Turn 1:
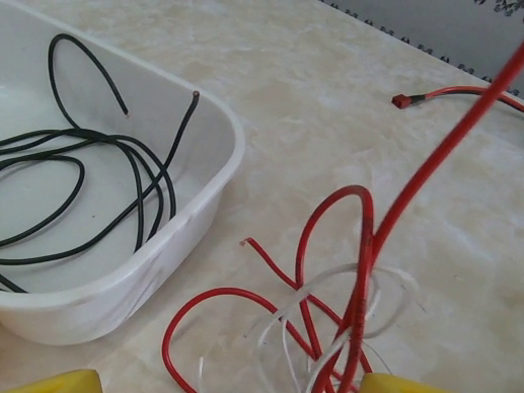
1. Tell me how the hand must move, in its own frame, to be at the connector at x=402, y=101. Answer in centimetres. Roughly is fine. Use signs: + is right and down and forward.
(16, -3, 32)
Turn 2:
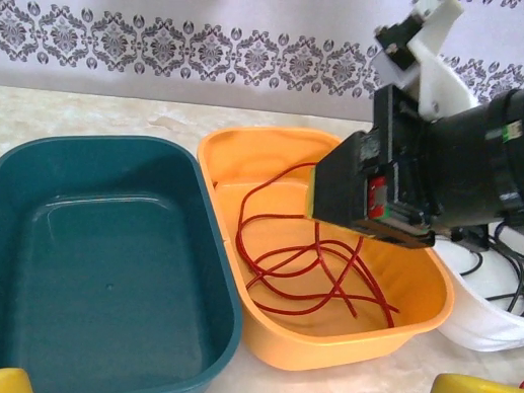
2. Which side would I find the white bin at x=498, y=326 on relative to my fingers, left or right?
right
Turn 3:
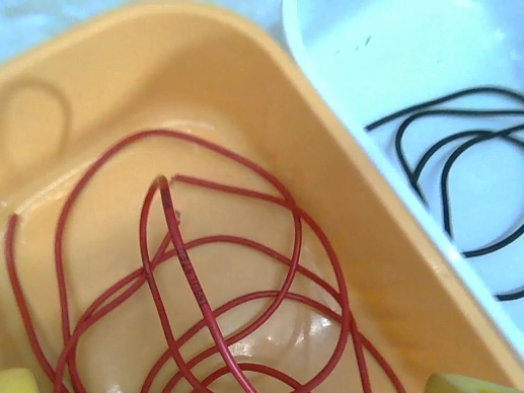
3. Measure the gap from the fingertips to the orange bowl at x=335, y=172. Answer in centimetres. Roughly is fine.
9
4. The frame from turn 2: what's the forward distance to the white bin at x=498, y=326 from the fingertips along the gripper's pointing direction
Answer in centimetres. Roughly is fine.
17
